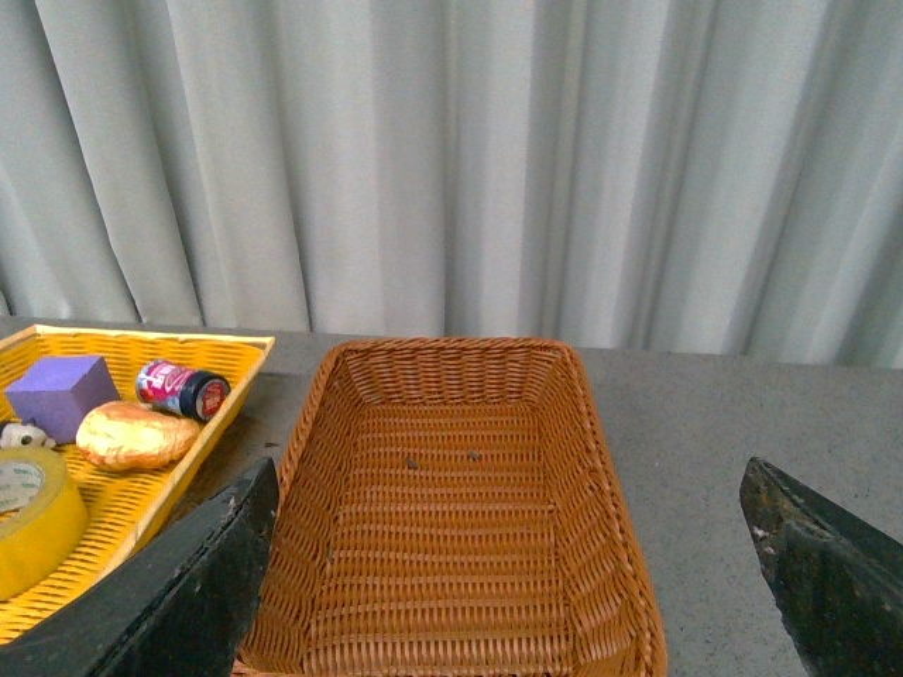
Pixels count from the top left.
To line up with the tape, the gripper should sidestep left.
Since the tape won't move, the brown basket at [304, 467] must go to the left in the image to meet it.
The vertical direction in the image that takes the gripper away from the tape is up.
